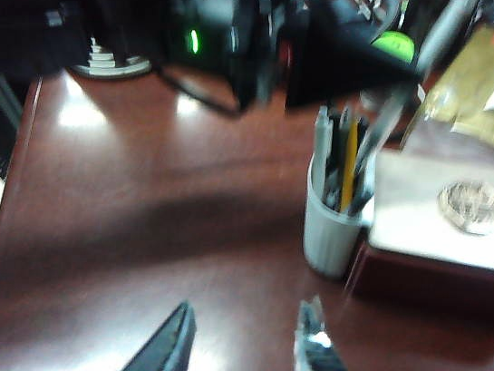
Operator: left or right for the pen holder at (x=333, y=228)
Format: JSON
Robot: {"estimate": "right"}
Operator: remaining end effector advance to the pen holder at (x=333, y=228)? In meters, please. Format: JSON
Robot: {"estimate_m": 0.176}
